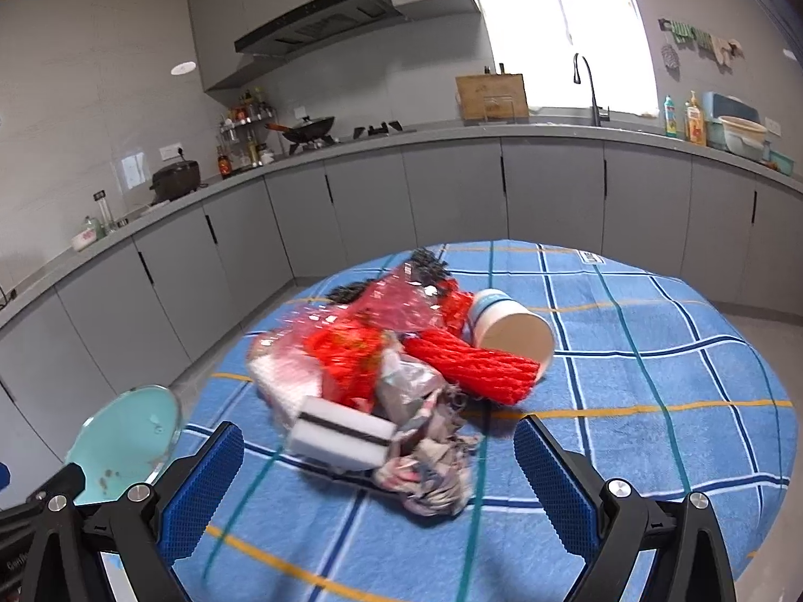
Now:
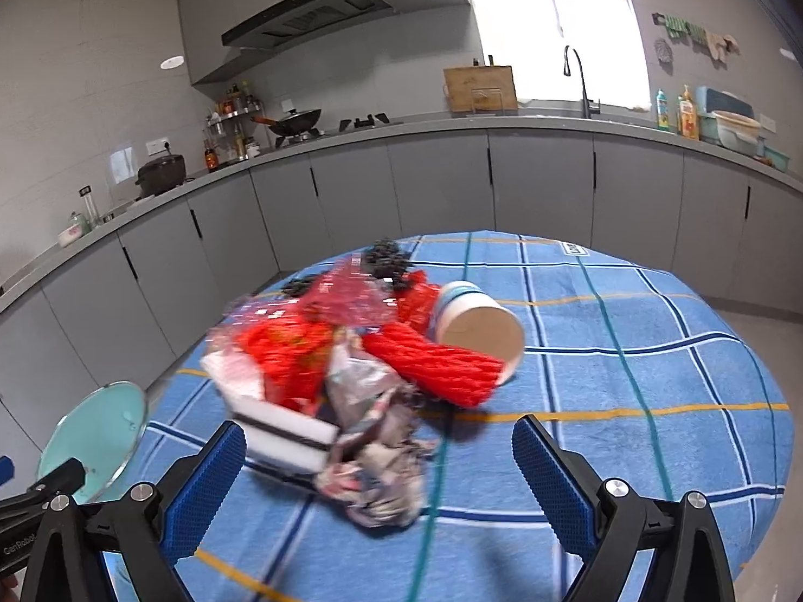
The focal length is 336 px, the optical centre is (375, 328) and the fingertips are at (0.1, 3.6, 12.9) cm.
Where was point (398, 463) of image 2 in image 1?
[449, 456]
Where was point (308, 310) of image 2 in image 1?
[359, 316]
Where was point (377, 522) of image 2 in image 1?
[433, 510]
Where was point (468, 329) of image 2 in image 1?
[497, 334]
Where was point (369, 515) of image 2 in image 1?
[426, 504]
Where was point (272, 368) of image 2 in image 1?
[337, 370]
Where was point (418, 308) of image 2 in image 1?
[454, 314]
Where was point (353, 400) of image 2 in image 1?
[407, 400]
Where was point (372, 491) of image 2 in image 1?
[429, 482]
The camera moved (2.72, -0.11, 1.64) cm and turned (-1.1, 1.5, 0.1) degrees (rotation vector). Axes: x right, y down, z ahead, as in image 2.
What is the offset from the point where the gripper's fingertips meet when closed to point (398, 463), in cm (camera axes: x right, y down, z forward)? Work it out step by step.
In image 1: (449, 456)
Lens distortion: too large to triangulate
Depth by eye: about 17.9 cm
Right of the camera: about 1.3 cm
Down from the camera: about 7.7 cm
From the fingertips = (right, down, depth) - fingertips = (1.3, 7.7, 17.9) - (0.1, 3.6, 12.9) = (1.2, 4.1, 5.0) cm
Between the fingers? no
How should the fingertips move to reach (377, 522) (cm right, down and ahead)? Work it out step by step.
In image 1: (433, 510)
Lens distortion: too large to triangulate
Depth by eye: about 15.3 cm
Right of the camera: about 0.1 cm
Down from the camera: about 10.0 cm
From the fingertips = (right, down, depth) - fingertips = (0.1, 10.0, 15.3) - (0.1, 3.6, 12.9) = (0.0, 6.4, 2.4) cm
Between the fingers? no
